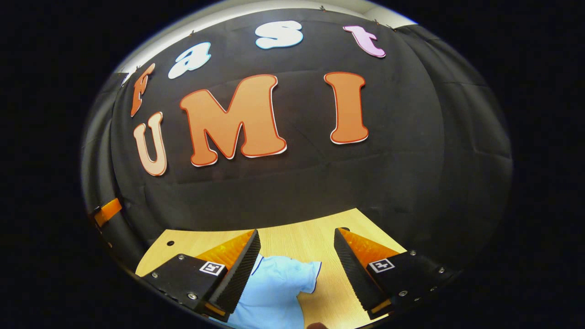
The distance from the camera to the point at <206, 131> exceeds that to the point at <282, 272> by 8.1 cm.
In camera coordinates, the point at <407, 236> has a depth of 45.6 cm.
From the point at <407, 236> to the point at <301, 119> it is 74.4 cm.
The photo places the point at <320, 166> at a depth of 49.7 cm.
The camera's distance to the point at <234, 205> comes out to 52.4 cm.
